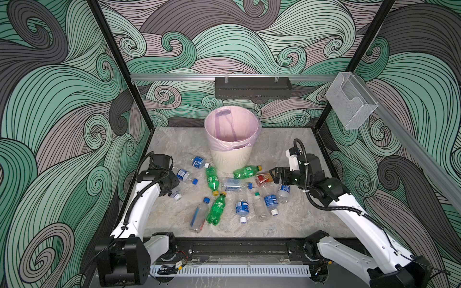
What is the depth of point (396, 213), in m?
0.70
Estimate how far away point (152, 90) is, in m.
1.05
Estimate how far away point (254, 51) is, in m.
0.88
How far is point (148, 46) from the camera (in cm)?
85.8
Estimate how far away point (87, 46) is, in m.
0.71
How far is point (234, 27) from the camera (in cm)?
79.2
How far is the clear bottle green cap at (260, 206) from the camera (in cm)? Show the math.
Edge pixels: (256, 192), (264, 221)
Real size ~ 13.9 cm
Size in pixels = sqrt((264 - 256)**2 + (221 - 192)**2) = 30 px
Focal length ~ 170 px
Distance from the camera = focal length * real size / size in pixels = 170 * 13.9 / 30 = 78.8 cm
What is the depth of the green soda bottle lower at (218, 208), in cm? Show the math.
Edge pixels: (210, 223), (225, 192)
Real size ~ 16.4 cm
Size in pixels = sqrt((225 - 210)**2 + (223 - 192)**2) = 34 px
Distance from the camera = focal length * real size / size in pixels = 170 * 16.4 / 34 = 82.0 cm
